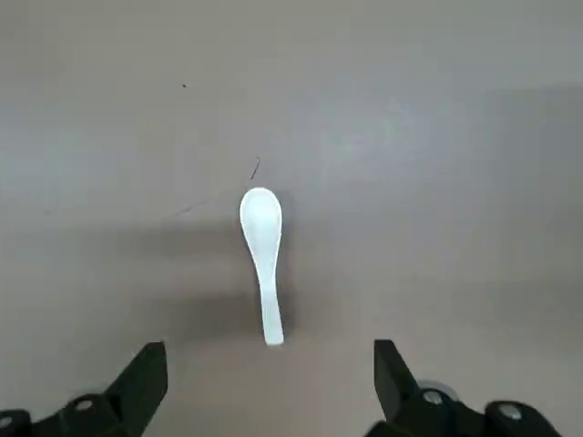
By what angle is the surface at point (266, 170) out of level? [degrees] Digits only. 0
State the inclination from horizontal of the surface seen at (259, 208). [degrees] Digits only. 1
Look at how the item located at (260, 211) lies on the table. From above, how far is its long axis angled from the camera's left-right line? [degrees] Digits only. 89
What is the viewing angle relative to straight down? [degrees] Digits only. 5
